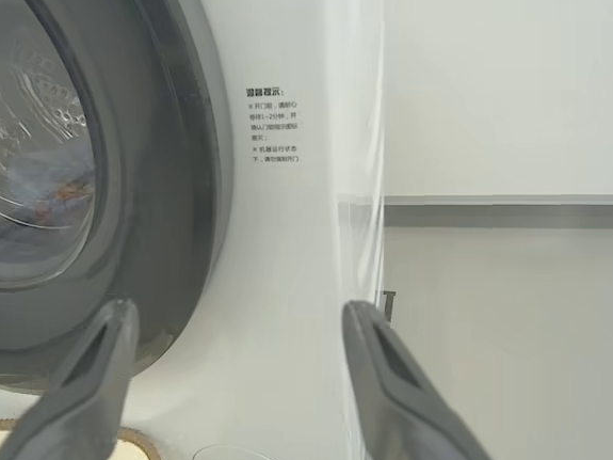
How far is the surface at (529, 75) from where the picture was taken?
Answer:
From the lens, the surface at (529, 75) is about 94.3 cm away.
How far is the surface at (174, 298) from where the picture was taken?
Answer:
From the lens, the surface at (174, 298) is about 34.6 cm away.
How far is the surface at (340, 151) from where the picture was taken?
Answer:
From the lens, the surface at (340, 151) is about 34.3 cm away.
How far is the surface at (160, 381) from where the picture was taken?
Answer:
From the lens, the surface at (160, 381) is about 45.6 cm away.
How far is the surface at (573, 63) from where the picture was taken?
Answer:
From the lens, the surface at (573, 63) is about 92.5 cm away.
